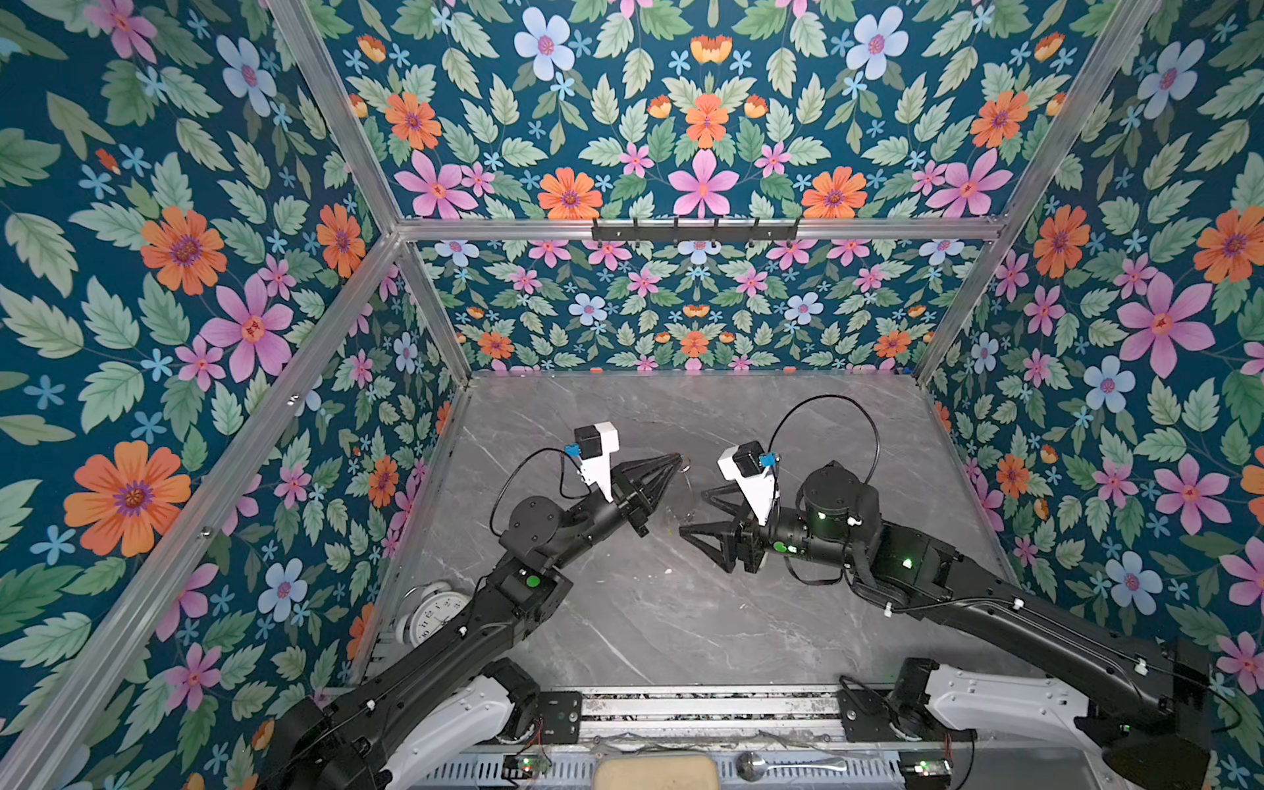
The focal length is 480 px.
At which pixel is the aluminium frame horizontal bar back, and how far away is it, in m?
(408, 232), 0.945 m
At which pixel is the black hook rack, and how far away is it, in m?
(717, 232), 0.940 m
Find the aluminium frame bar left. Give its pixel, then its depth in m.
(237, 475), 0.593 m
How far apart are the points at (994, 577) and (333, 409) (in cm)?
96.8
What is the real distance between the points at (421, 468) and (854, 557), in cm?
96.1
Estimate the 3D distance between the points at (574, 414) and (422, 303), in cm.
41.3
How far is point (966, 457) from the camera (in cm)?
110.5
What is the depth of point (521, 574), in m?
0.576
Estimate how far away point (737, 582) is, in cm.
89.7
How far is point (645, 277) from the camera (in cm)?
105.9
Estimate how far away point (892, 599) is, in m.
0.480
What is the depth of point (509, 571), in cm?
57.7
